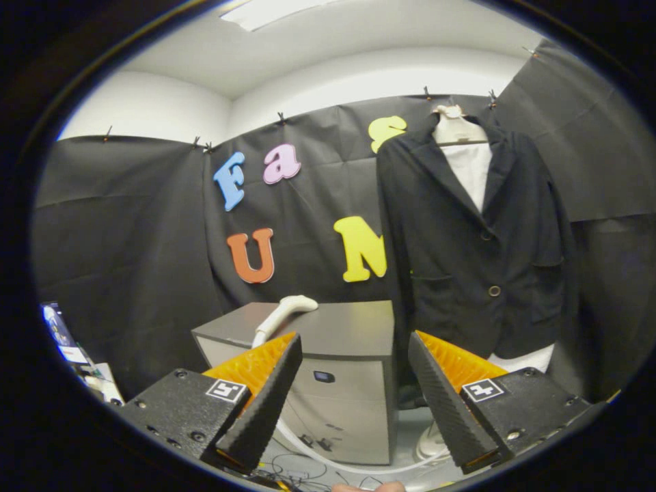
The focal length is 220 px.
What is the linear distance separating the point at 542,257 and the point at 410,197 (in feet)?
1.057

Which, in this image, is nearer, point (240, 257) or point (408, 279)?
point (408, 279)

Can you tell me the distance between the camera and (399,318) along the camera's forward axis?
17.07 inches

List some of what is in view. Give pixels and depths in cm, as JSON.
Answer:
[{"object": "grey cabinet", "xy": [353, 328], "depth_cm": 46.2}, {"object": "dark blazer", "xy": [476, 239], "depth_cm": 34.7}]

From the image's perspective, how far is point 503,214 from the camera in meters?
0.324

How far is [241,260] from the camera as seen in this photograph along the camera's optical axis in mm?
1084

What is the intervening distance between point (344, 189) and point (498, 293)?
2.465 ft

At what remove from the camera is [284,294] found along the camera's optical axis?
3.371 ft

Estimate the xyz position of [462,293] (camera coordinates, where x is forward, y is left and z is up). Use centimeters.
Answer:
(35.7, -25.5, -10.6)

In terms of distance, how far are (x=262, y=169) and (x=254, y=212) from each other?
25.3 centimetres

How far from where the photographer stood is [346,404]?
0.346 meters

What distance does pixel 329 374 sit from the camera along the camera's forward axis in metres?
0.346

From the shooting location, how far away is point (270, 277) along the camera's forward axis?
103.8cm

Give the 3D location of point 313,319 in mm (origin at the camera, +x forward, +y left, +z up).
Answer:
(551, 41, -220)

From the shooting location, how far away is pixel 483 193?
0.350 m

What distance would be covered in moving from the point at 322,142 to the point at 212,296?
1.095 meters

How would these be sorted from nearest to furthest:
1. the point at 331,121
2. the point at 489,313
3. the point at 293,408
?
1. the point at 489,313
2. the point at 293,408
3. the point at 331,121
